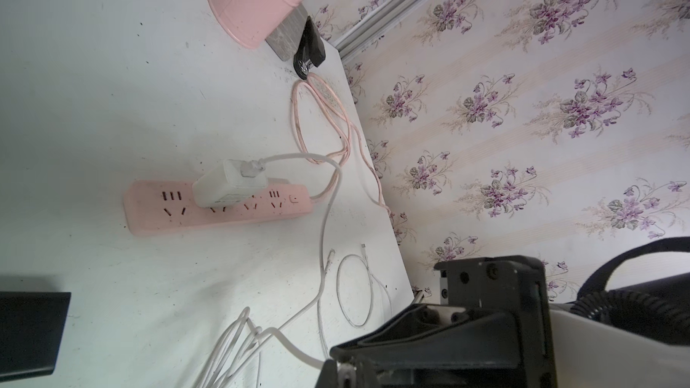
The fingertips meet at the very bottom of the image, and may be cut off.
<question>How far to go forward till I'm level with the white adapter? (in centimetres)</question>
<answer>16.3</answer>
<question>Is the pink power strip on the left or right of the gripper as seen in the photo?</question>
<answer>left</answer>
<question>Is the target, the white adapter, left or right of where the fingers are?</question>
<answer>left</answer>
